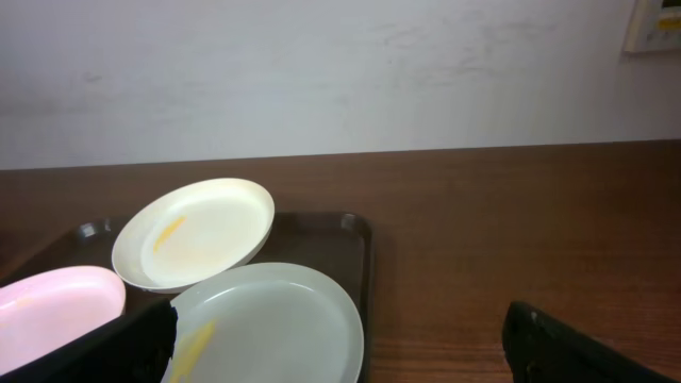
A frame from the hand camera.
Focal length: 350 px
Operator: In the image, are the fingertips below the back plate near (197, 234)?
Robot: yes
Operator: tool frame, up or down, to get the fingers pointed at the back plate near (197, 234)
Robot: down
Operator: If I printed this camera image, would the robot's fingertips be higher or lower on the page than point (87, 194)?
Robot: lower
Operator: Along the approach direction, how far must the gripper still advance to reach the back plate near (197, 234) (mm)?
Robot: 292
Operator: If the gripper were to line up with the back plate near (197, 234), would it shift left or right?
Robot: left
